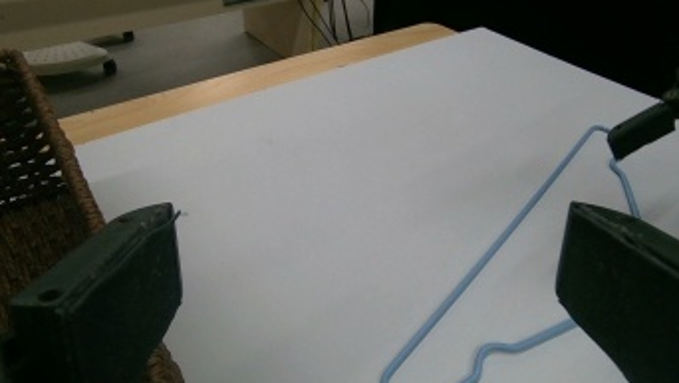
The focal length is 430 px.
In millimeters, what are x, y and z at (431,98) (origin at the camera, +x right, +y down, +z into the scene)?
(108, -109, 510)

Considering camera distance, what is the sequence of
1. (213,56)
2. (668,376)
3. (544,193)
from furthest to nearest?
(213,56)
(544,193)
(668,376)

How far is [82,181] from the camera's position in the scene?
18.1 centimetres

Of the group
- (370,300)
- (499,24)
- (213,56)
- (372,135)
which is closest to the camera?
(370,300)

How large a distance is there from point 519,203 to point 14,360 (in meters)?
0.38

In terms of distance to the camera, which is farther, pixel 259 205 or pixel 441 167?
pixel 441 167

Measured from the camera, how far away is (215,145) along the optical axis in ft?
1.35

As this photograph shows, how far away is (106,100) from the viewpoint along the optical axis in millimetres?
1521

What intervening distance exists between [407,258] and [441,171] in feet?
0.38

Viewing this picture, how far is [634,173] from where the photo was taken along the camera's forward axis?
41.7 cm

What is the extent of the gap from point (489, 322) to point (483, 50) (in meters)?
0.46

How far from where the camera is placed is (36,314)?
0.182ft

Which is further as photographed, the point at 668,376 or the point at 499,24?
the point at 499,24

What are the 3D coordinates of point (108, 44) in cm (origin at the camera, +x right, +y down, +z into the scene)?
(-102.6, -65.2, 187.2)

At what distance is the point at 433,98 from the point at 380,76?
77 millimetres

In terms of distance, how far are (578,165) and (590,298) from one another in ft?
1.26

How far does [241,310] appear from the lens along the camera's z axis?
0.28 m

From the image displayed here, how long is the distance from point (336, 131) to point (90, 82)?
1549 mm

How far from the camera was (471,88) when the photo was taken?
536mm

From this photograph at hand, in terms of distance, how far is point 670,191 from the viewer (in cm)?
39.9

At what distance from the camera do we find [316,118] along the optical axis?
1.515ft

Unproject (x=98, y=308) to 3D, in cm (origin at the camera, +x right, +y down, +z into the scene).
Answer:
(-3.6, 1.8, 6.3)

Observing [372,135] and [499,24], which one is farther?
[499,24]
